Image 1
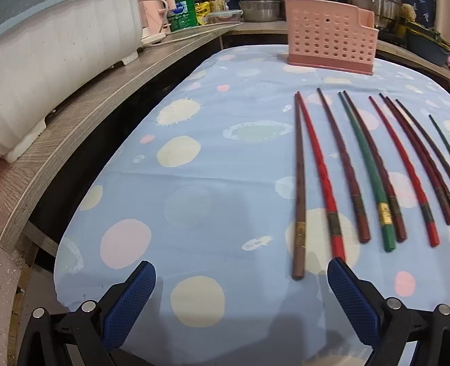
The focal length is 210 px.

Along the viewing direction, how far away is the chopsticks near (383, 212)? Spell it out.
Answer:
Thirteen centimetres
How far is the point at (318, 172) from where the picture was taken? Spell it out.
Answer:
Seventeen centimetres
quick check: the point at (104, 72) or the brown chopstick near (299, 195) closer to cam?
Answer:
The brown chopstick near (299, 195)
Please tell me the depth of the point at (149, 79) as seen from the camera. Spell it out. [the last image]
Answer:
Twenty-eight centimetres
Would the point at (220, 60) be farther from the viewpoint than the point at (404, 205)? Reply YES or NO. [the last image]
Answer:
YES
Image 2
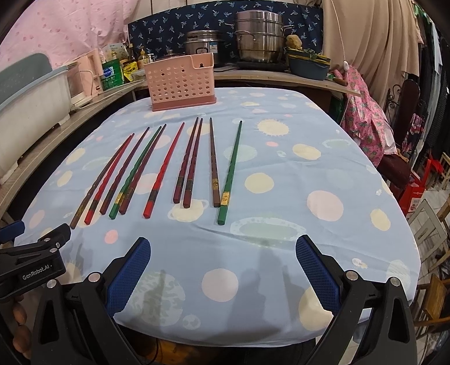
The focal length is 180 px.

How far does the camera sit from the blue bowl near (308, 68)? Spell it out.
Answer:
Sixty-nine centimetres
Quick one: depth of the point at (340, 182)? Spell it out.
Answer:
Twenty-one centimetres
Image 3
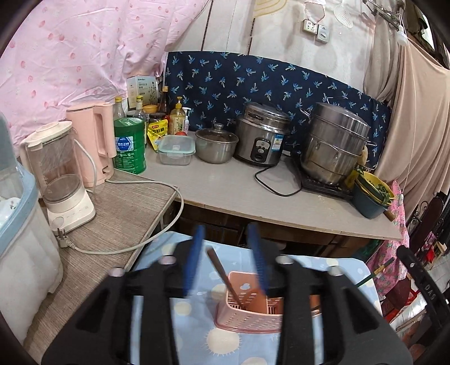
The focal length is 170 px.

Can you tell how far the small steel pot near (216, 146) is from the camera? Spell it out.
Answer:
Sixty-nine centimetres
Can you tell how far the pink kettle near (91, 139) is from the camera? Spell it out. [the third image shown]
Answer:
Thirty-six centimetres
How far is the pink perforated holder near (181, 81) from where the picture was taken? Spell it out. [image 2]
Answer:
Forty-one centimetres
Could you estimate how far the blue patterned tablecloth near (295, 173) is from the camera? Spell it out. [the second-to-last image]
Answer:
Twenty-three centimetres
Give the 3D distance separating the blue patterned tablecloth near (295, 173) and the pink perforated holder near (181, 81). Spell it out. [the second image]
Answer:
Thirty-eight centimetres
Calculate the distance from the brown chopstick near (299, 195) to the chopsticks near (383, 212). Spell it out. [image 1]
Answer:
Seven centimetres
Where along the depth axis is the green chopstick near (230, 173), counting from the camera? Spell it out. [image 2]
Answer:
Twenty-three centimetres
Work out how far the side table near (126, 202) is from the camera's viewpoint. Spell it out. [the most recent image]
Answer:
Forty-one centimetres
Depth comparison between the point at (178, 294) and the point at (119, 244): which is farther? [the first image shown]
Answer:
The point at (119, 244)
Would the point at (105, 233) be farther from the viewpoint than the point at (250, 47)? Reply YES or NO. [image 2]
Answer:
NO
